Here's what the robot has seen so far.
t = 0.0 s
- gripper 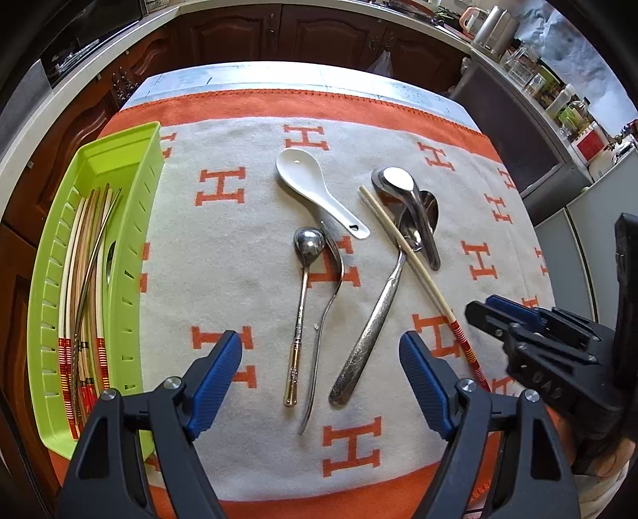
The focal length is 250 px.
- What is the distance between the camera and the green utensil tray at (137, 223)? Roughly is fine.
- 158 mm
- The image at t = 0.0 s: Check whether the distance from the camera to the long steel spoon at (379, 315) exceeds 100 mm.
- Yes
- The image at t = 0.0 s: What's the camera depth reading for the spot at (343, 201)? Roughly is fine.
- 221 mm
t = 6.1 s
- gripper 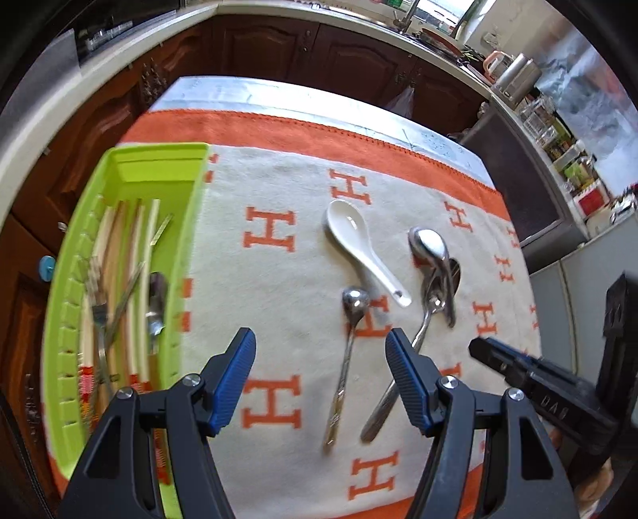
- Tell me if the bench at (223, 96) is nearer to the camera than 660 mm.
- Yes
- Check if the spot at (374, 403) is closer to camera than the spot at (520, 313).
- Yes
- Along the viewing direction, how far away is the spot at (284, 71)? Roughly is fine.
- 657 mm
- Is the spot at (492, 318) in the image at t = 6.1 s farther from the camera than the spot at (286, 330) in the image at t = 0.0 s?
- Yes
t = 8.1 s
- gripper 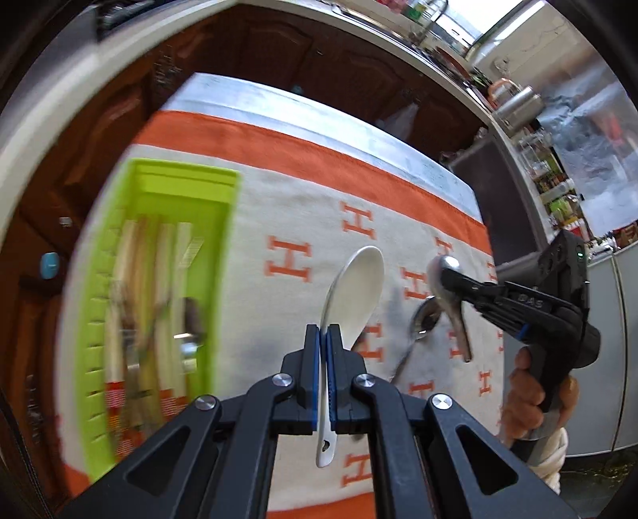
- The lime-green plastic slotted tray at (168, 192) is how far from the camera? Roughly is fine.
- 212 mm
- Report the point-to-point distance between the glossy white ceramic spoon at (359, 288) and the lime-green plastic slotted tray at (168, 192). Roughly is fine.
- 215 mm
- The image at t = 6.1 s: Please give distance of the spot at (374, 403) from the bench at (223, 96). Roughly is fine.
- 447 mm
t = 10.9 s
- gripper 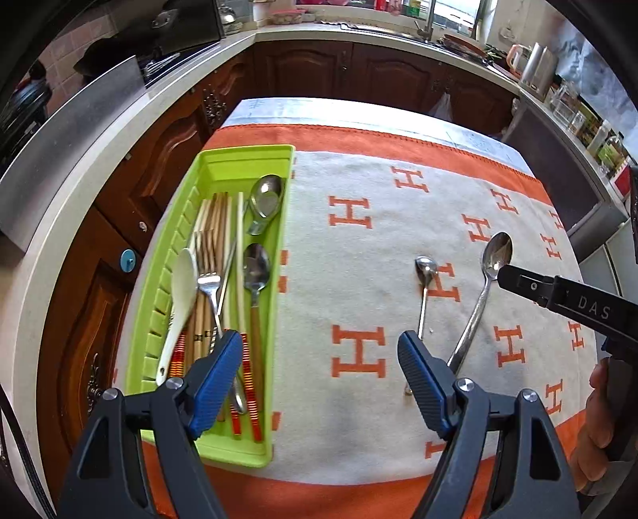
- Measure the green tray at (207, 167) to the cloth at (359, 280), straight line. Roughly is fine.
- 226 mm
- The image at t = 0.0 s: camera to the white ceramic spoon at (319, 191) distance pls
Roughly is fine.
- 215 mm
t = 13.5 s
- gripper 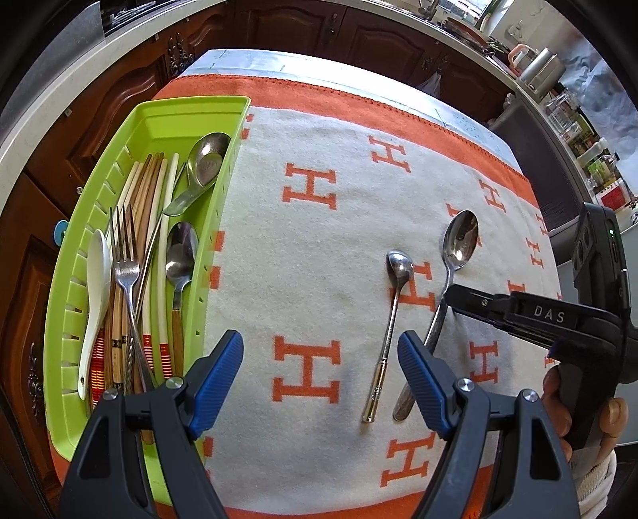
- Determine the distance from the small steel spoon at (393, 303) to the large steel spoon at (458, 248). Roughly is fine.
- 93 mm
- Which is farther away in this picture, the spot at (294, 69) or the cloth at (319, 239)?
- The spot at (294, 69)
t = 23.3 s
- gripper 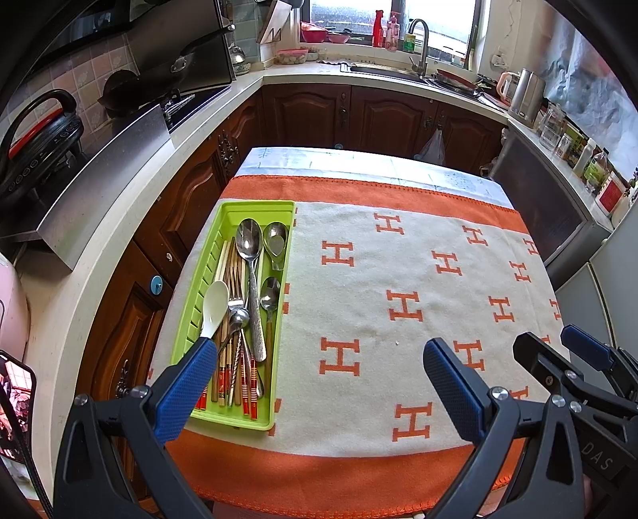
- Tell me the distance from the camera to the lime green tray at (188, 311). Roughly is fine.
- 257 mm
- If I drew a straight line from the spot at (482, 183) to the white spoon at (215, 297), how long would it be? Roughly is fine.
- 651 mm
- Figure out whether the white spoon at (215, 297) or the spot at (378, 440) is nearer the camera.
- The spot at (378, 440)
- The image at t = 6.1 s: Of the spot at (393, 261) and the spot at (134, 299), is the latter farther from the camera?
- No
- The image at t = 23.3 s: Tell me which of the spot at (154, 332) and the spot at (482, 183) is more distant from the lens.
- The spot at (482, 183)
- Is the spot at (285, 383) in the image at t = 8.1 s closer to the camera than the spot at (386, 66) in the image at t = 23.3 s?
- Yes
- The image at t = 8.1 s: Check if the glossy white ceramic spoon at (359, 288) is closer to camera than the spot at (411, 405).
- No
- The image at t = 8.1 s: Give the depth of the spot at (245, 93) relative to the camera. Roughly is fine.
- 313 mm
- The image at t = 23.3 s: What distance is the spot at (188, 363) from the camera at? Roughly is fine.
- 86 mm
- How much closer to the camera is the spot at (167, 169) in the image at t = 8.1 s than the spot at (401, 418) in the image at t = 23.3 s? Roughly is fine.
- 44 mm
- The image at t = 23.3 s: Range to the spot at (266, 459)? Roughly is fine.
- 203 mm
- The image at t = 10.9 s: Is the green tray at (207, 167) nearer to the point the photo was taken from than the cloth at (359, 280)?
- No
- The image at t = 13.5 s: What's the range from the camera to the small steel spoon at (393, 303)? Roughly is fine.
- 186 mm
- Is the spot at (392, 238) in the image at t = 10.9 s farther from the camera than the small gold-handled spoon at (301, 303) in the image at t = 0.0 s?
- Yes
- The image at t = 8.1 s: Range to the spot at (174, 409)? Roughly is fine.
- 158 mm
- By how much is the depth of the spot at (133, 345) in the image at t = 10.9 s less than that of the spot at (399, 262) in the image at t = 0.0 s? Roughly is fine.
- 59 mm
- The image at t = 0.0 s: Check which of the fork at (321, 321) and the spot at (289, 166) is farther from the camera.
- The spot at (289, 166)
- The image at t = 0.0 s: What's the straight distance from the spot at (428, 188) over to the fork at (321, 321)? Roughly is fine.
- 194 mm
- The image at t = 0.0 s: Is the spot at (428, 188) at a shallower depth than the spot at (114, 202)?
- No
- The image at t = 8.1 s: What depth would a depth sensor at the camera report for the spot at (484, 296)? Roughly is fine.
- 186 mm
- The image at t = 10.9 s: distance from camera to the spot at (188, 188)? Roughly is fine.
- 231 mm
